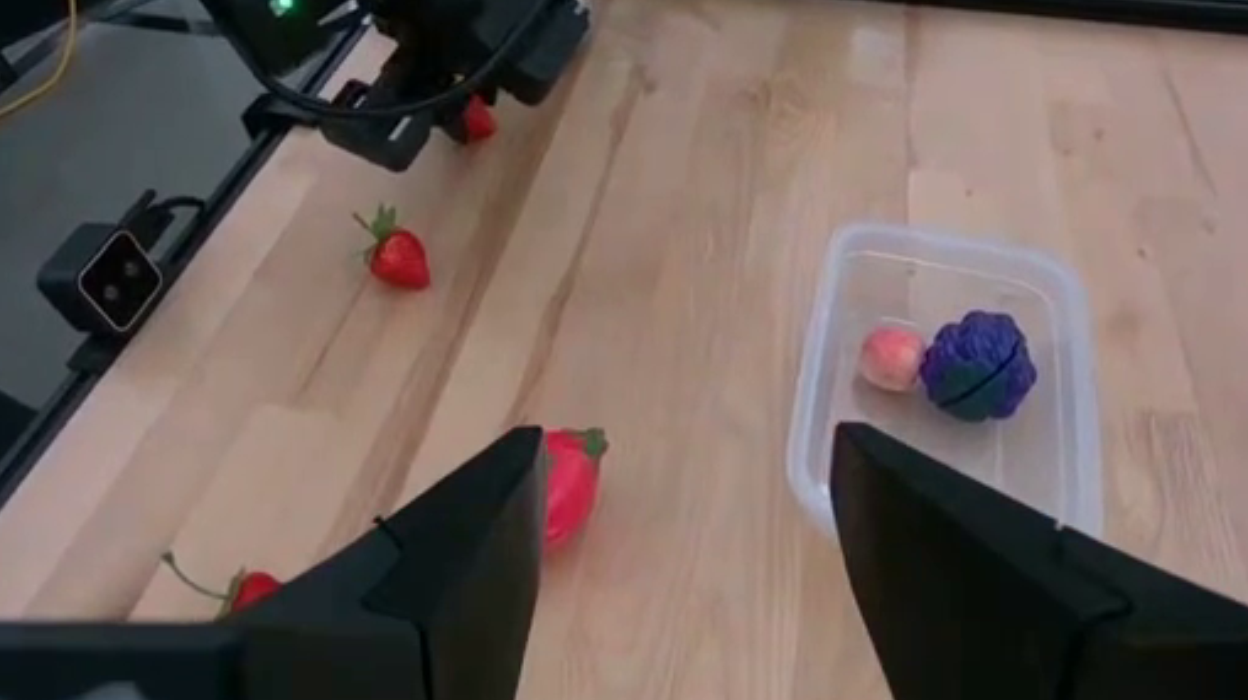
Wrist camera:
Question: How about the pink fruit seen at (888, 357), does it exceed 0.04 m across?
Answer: No

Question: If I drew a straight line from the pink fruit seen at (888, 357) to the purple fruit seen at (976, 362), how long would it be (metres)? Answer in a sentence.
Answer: The pink fruit seen at (888, 357) and the purple fruit seen at (976, 362) sit about 0.041 m from each other.

